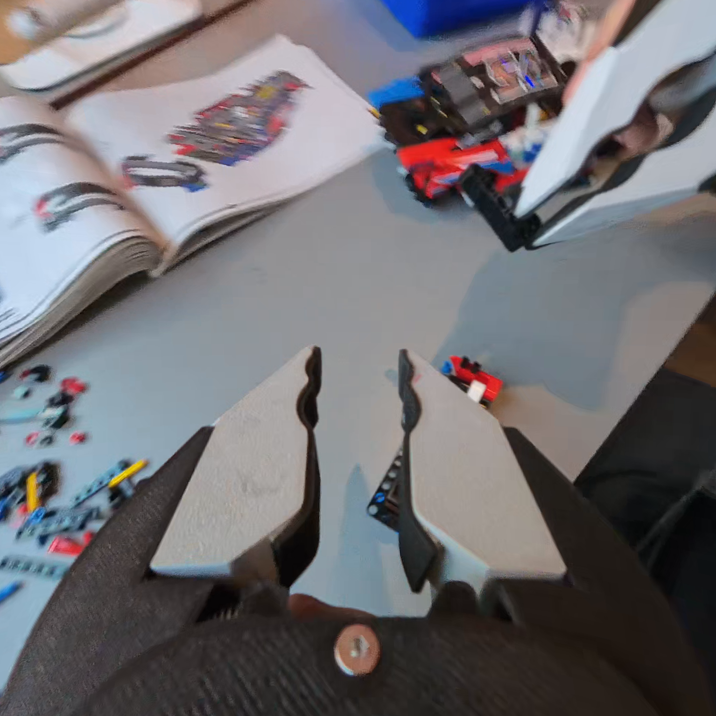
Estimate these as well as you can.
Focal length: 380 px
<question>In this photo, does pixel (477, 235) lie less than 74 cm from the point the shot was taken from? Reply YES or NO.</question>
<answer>YES</answer>
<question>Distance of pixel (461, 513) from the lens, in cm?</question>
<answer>It's roughly 7.0 cm from the lens.</answer>
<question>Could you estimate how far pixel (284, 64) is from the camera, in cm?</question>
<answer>Estimated at 42.9 cm.</answer>
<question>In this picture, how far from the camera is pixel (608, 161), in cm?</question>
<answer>Its depth is about 31.3 cm.</answer>
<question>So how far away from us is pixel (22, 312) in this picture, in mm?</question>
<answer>Approximately 274 mm.</answer>
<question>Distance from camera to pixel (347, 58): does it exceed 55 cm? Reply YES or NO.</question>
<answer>NO</answer>
